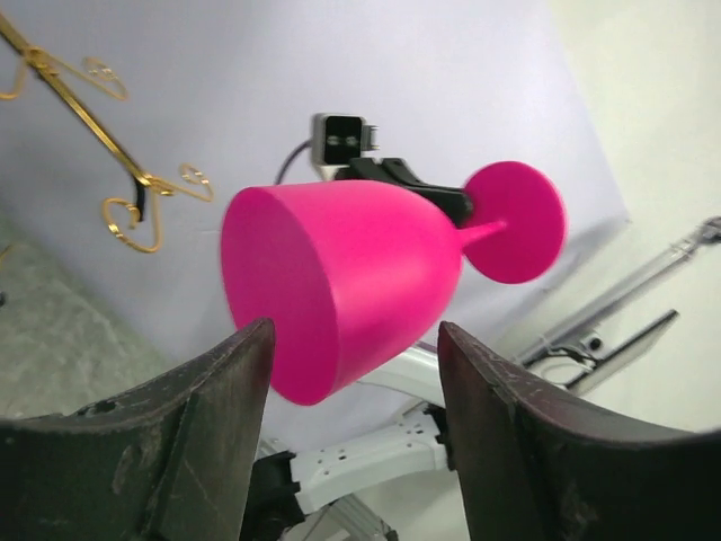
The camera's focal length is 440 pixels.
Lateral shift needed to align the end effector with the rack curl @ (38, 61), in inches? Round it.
left by 12 inches

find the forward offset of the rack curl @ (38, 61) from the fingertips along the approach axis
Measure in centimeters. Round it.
31 centimeters

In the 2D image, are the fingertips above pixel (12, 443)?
yes

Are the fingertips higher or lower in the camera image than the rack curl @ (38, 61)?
lower

